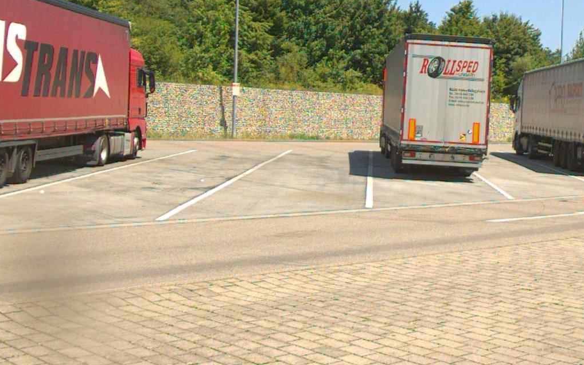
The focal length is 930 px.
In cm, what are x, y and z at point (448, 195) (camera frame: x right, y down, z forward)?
(376, 31, 2215)

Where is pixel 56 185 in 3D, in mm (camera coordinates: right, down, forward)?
(-5167, 41, 21154)

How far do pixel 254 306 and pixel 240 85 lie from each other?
41281 mm

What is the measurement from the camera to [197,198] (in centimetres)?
1931

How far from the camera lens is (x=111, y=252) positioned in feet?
37.8

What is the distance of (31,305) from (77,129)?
17338 millimetres

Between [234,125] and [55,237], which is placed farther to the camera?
[234,125]

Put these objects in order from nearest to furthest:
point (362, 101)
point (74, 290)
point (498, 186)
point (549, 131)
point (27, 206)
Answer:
point (74, 290)
point (27, 206)
point (498, 186)
point (549, 131)
point (362, 101)

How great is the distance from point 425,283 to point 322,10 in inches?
1986

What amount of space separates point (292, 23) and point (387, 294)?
161 ft

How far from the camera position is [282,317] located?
22.9ft

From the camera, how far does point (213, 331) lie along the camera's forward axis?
21.8 ft

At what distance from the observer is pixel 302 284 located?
8348mm

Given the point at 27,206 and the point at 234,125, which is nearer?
the point at 27,206

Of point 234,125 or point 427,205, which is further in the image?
point 234,125

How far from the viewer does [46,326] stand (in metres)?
6.72

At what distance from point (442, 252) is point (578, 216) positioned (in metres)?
7.39

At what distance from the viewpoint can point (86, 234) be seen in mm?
13645

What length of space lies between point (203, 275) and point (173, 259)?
1.22 m

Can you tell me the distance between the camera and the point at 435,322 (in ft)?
22.7

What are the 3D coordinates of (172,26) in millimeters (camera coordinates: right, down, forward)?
(-6481, -8143, 51161)

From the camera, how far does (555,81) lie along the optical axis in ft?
121

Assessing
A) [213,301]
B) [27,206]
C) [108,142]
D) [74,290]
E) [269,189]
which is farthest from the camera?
[108,142]
